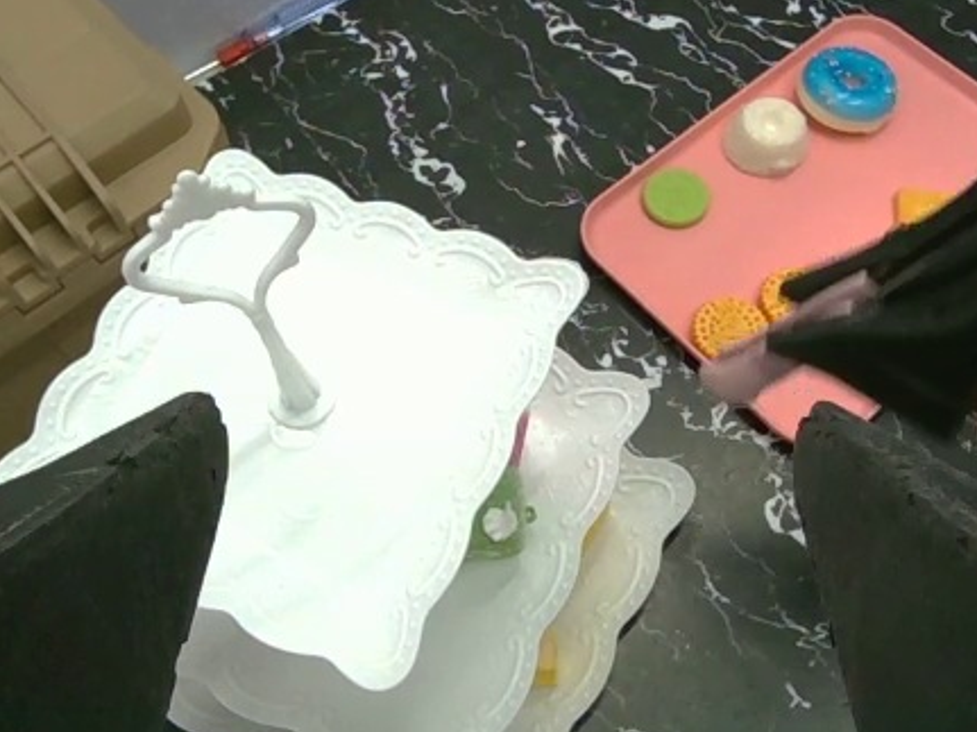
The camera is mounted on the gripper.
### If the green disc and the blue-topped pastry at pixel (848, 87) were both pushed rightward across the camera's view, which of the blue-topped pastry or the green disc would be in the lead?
the blue-topped pastry

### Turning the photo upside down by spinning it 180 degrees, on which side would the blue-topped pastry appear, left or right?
left

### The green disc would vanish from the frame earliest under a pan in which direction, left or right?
left

